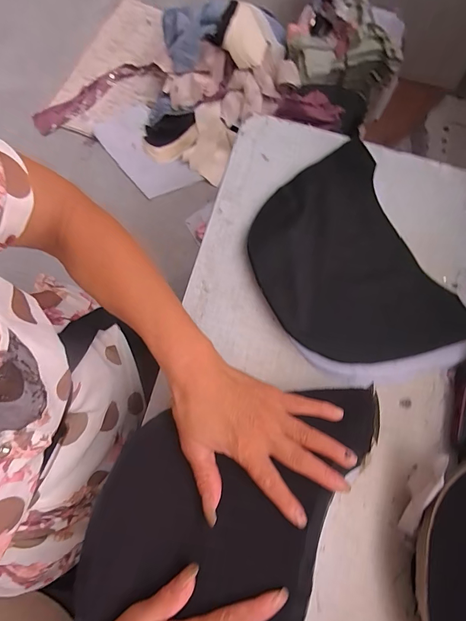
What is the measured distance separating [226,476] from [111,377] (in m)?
0.19

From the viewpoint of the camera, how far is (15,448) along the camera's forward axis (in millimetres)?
269

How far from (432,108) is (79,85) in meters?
1.01

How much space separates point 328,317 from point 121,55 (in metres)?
1.12

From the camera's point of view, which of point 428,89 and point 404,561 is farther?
point 428,89

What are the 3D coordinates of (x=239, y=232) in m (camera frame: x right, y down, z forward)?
(0.012, -0.088, 0.432)

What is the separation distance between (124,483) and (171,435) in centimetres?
5.6

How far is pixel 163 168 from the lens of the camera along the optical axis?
3.245 ft

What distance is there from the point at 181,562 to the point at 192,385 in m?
0.14

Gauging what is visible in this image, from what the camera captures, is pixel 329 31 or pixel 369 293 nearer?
pixel 369 293

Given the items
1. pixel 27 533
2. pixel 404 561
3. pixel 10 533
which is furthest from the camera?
pixel 27 533

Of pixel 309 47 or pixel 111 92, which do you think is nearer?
pixel 309 47

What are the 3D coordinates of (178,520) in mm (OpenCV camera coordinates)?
(-43, 175, 269)

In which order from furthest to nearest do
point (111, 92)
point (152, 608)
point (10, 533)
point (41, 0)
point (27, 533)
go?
point (41, 0) > point (111, 92) > point (27, 533) > point (10, 533) > point (152, 608)

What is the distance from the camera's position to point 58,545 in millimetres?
358

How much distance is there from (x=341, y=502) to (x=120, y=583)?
0.685ft

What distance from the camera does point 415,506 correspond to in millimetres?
287

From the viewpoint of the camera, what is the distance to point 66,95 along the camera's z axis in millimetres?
1058

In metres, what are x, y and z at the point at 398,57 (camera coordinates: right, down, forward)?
(0.420, -0.617, 0.908)

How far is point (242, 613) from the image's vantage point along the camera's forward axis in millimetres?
229

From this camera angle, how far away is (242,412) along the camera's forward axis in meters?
0.28

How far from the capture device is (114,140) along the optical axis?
1.01 metres

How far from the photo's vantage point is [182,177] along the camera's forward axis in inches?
38.45
